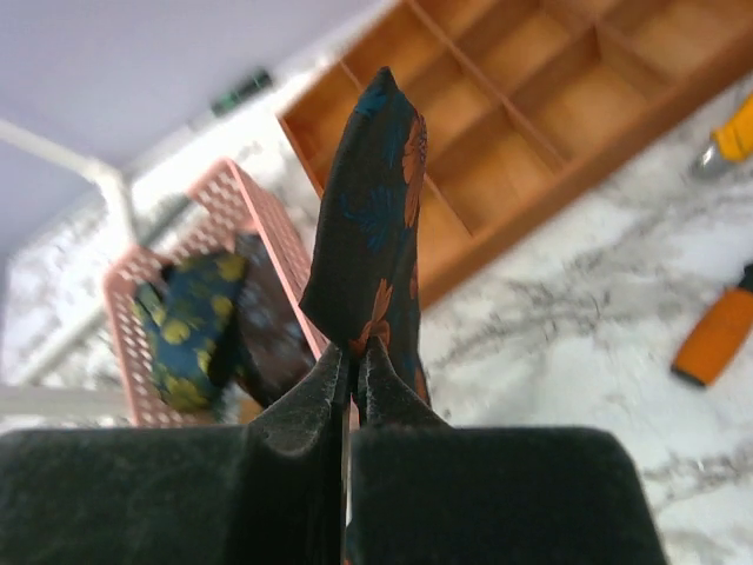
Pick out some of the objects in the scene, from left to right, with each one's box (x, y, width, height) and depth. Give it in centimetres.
pink plastic basket: [104, 160, 224, 267], 49.3 cm
wooden compartment box: [280, 0, 473, 306], 37.5 cm
orange black tool: [671, 264, 82, 122], 27.7 cm
yellow utility knife: [691, 95, 62, 85], 30.5 cm

